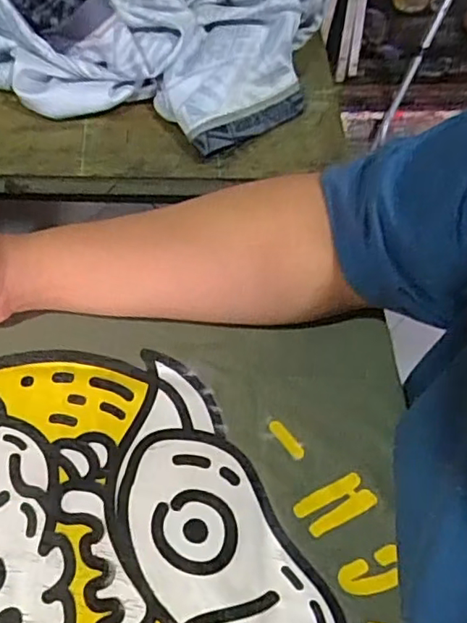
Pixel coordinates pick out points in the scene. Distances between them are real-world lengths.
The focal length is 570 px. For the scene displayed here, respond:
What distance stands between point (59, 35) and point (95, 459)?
1.074 feet

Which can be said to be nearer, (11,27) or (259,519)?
(259,519)

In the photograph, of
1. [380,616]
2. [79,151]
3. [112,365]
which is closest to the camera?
[380,616]

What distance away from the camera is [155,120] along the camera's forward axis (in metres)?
0.47

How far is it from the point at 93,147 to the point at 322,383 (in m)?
0.25

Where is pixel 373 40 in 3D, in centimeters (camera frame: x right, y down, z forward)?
(44.6, -90.8, 216.5)

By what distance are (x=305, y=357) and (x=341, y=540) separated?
0.11m

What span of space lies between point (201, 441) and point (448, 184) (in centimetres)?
17.9

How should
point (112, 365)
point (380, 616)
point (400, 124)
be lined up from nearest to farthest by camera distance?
point (380, 616)
point (112, 365)
point (400, 124)

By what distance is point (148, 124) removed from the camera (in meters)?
0.47

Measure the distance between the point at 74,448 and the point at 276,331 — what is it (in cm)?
14.8

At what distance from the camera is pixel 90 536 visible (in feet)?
0.94

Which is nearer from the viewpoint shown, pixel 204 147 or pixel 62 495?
pixel 62 495

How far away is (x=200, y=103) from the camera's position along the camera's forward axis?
443 mm

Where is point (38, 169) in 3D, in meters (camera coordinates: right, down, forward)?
(-0.148, -0.106, 0.425)

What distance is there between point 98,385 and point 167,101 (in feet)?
0.78

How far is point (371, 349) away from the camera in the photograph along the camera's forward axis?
0.38 meters

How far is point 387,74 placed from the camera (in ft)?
7.26

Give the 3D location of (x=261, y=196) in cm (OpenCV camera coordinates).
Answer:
(1.3, -6.5, 35.0)

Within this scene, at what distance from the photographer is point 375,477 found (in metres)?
0.33

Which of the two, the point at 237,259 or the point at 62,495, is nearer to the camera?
the point at 62,495

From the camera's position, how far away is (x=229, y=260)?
33.8 cm

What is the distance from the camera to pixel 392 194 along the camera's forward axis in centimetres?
31.8
